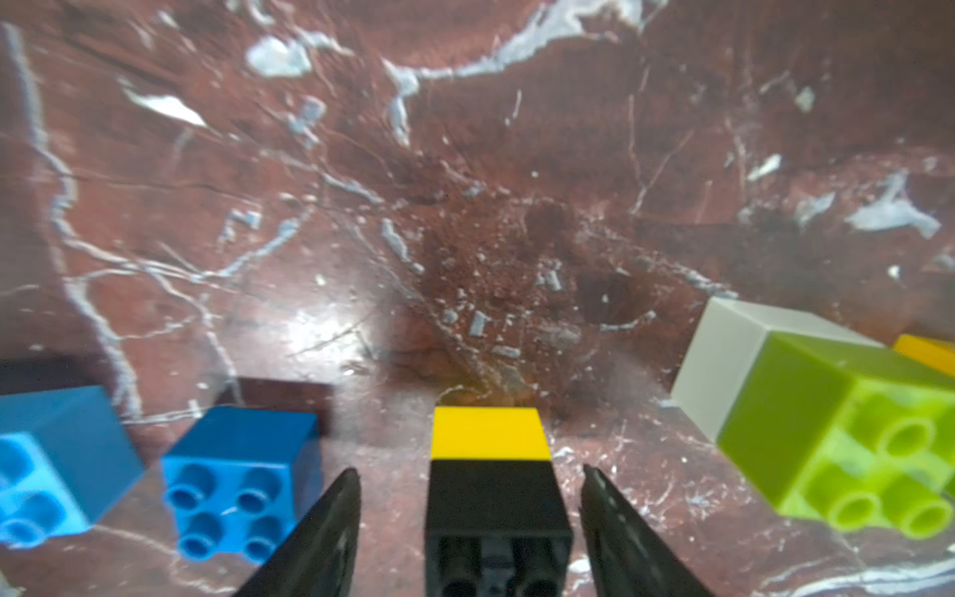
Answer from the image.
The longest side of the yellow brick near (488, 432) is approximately 3.0 centimetres.
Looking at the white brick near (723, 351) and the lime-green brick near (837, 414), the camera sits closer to the lime-green brick.
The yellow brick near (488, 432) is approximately 1.5 centimetres in width.
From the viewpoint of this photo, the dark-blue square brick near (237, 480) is 8.7 centimetres away.
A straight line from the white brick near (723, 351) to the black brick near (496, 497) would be 6.9 centimetres long.
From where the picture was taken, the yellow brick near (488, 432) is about 9.0 centimetres away.
